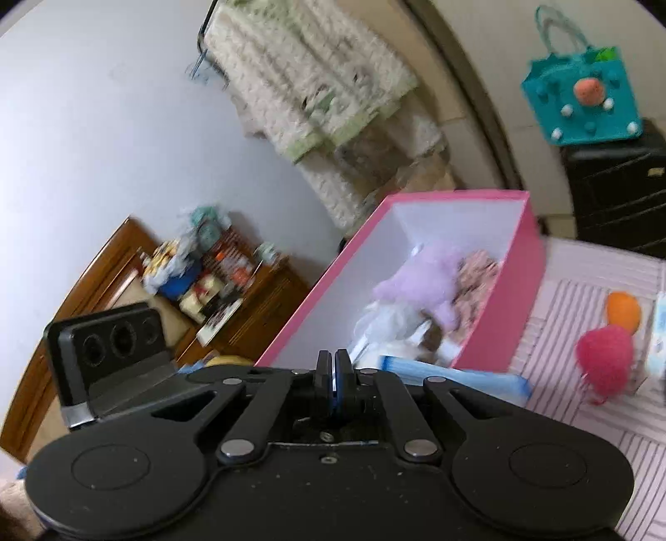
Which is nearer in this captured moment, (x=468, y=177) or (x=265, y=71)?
(x=265, y=71)

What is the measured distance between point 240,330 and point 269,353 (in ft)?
2.751

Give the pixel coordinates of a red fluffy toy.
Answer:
(606, 358)

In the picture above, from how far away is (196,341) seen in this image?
47.35 inches

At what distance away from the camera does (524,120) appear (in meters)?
0.717

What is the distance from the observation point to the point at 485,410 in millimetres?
70

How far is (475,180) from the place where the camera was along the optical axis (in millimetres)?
1165

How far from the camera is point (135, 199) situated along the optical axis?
3.712 feet

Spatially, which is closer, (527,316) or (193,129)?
(527,316)

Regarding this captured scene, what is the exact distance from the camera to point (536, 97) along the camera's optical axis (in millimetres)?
508

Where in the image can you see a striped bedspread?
[583,416]

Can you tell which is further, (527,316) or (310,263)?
(310,263)

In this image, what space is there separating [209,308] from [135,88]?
1084 mm

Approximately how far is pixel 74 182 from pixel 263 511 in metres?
1.516

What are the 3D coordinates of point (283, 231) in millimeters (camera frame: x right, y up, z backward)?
(-227, 289, -1544)

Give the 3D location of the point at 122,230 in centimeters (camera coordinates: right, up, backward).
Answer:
(-88.9, 25.2, -110.8)

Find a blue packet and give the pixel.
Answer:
(458, 375)

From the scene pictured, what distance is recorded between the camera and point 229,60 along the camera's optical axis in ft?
2.279

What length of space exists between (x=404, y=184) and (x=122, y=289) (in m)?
1.240

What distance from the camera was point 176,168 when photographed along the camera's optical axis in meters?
1.198
